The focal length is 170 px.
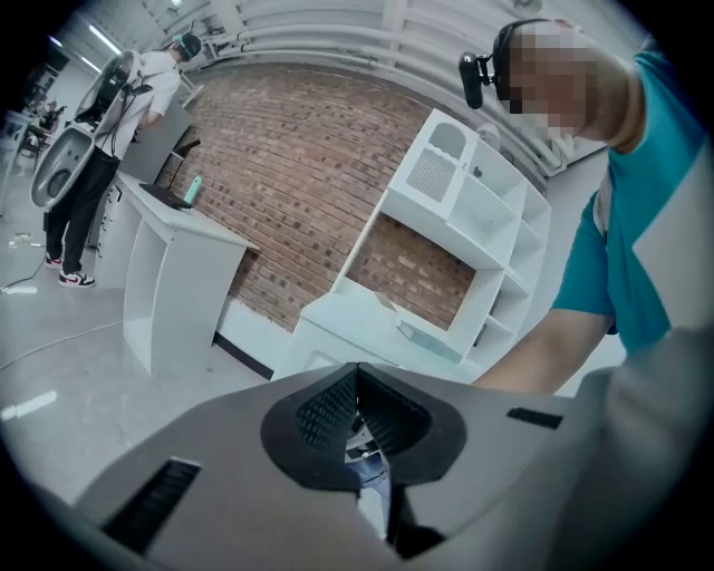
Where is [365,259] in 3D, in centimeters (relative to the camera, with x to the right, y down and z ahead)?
(6.1, -16.2, 99.2)

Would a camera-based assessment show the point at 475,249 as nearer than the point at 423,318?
Yes

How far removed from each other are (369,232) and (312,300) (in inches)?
21.14

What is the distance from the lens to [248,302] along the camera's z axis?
1.008 metres

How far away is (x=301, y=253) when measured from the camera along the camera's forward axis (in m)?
0.989

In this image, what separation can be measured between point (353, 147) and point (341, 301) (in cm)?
103.9

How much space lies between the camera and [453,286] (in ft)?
3.291

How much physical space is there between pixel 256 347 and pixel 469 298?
138.2 centimetres

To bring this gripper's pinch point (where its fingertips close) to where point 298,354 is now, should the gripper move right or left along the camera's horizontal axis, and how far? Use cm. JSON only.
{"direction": "left", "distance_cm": 13.0}

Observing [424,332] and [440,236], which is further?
[440,236]

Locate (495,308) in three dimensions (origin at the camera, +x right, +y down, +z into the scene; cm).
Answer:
(93.7, 14.7, 92.7)

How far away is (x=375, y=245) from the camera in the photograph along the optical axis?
3.236 ft

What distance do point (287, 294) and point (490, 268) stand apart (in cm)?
120.1

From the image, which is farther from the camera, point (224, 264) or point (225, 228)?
point (225, 228)

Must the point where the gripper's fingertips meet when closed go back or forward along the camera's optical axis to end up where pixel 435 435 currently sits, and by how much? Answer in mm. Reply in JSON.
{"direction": "back", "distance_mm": 65}

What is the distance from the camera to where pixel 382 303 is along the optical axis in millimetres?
654

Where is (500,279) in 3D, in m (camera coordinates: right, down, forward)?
(0.727, -0.035, 0.691)

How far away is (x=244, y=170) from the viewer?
94.7 centimetres

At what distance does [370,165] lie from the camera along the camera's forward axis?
956 millimetres

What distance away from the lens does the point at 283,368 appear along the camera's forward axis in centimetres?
34.3

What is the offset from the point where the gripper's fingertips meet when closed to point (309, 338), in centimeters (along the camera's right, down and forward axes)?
(-10.2, 5.5, 22.4)

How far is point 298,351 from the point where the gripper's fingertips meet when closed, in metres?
0.276

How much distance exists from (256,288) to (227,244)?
374 mm

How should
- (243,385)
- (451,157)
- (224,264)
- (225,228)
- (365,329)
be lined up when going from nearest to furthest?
(365,329)
(451,157)
(224,264)
(243,385)
(225,228)

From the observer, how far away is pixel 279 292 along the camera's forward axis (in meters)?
1.004

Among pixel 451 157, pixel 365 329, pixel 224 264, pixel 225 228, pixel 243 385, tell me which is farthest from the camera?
pixel 225 228

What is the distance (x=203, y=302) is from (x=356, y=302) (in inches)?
31.75
